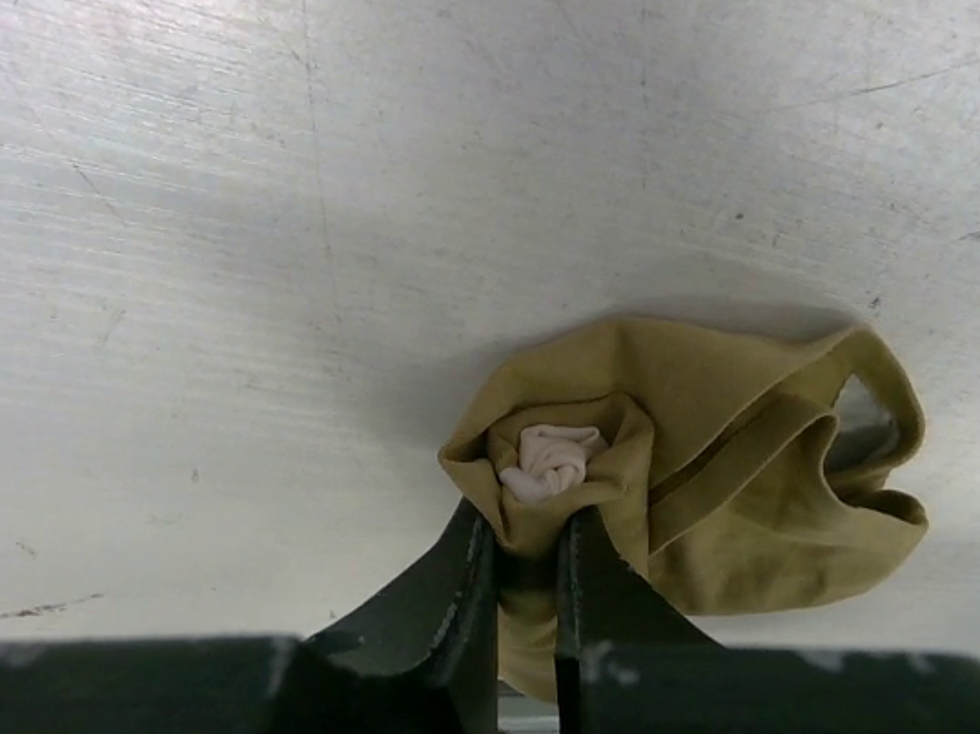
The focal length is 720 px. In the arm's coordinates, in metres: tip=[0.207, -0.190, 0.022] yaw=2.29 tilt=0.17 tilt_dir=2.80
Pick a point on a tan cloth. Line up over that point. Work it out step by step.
Tan cloth: at (711, 490)
Where the gripper would land: (540, 500)
Error right in the image ≈ 0.035 m
Error up in the image ≈ 0.002 m
Image right, in the arm's axes = (cos(yaw), sin(yaw)) = (cos(2.29), sin(2.29)) = (-0.659, 0.752)
Image up, in the arm's axes = (-sin(yaw), cos(yaw)) = (-0.752, -0.659)
Move = error right × image right + error up × image up = 0.035 × (-0.659, 0.752) + 0.002 × (-0.752, -0.659) = (-0.025, 0.025) m
Target = tip + move = (0.207, -0.190) + (-0.025, 0.025) = (0.182, -0.165) m
Length of the move = √((-0.025)² + 0.025²) = 0.035 m
Lined up before the move (within 0.02 m)? 0.035 ≥ 0.02, so no
